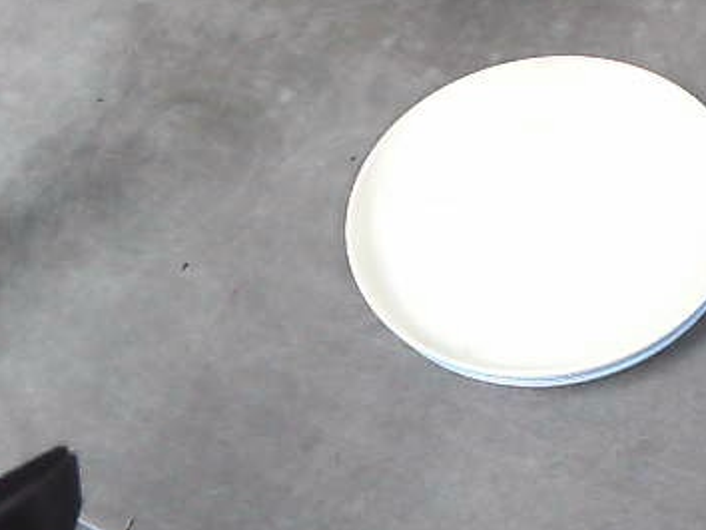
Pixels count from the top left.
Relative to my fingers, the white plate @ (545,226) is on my right.
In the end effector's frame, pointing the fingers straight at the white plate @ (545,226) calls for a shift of 3 in to the right and 3 in down.
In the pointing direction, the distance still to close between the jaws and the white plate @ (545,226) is 14 in.
